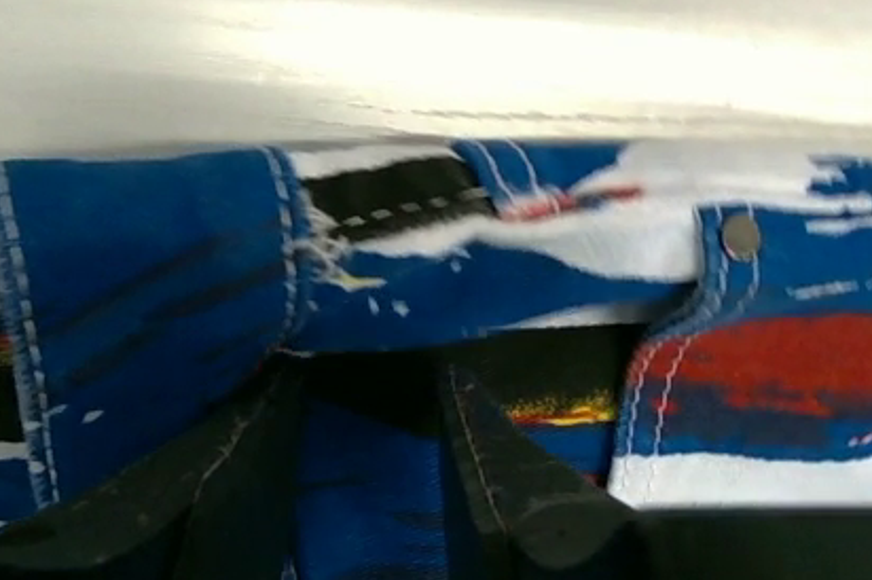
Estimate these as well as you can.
Forward distance along the gripper's axis, fingertips to the small metal stud at (741, 231)? Use a full sentence.
=> Depth-wise, along the approach, the small metal stud at (741, 231) lies in front of the fingers by 0.9 inches.
Must the jaws be moved left so they line up with the small metal stud at (741, 231)? (yes/no)
=> No
How far is the trousers at (136, 284) from where the fingertips are? Use a full sentence.
=> Measured at the fingertips, my distance to the trousers at (136, 284) is 1.8 inches.
